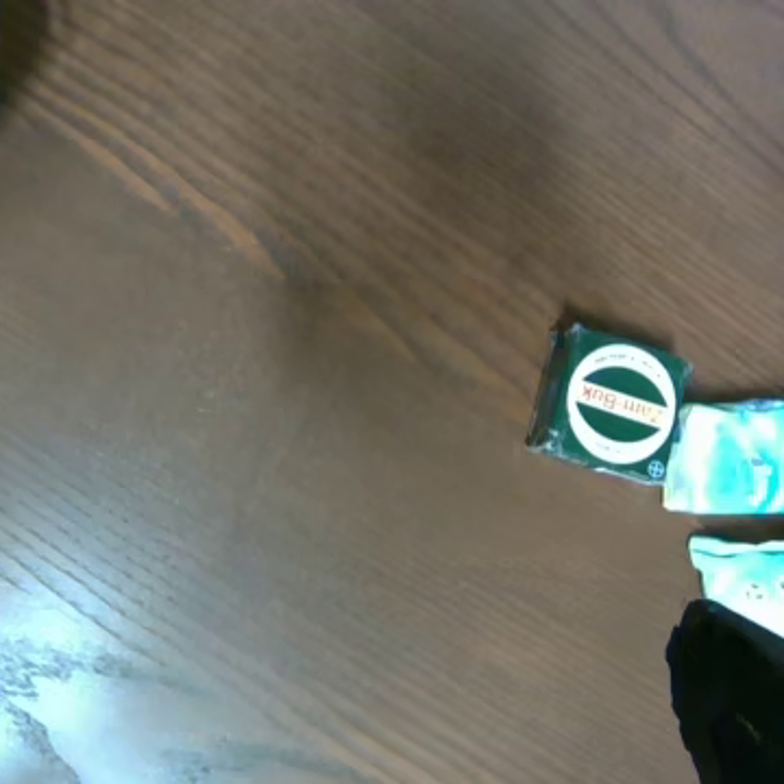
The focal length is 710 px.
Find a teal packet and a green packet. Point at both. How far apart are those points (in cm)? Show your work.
Teal packet: pixel (745, 469), depth ~ 33.2 cm
Green packet: pixel (610, 393), depth ~ 33.0 cm
Offset across the image ~ 7.5 cm
Depth offset = 33.2 - 33.0 = 0.2 cm
Distance = sqrt(offset across the image**2 + depth offset**2) = sqrt(7.5**2 + 0.2**2) = 7.5 cm
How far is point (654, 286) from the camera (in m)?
0.37
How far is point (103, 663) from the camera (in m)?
0.31
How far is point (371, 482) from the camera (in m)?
0.34
